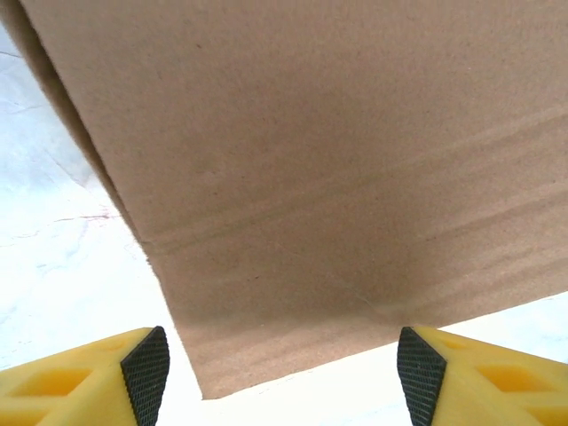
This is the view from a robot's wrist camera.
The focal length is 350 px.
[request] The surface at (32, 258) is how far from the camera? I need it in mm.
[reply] 165 mm
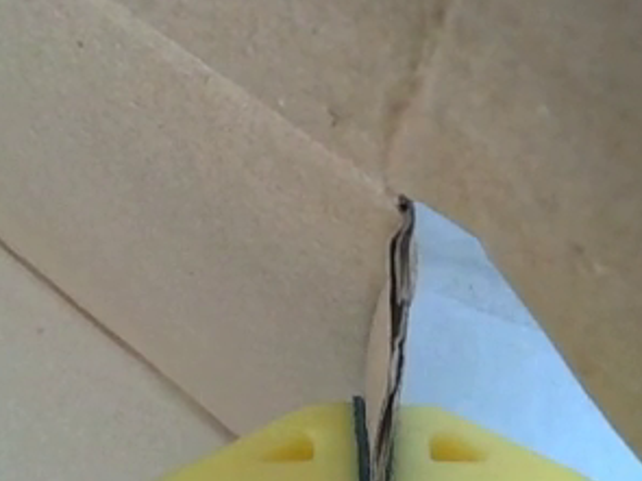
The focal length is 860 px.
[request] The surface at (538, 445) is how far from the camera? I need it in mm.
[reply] 265 mm
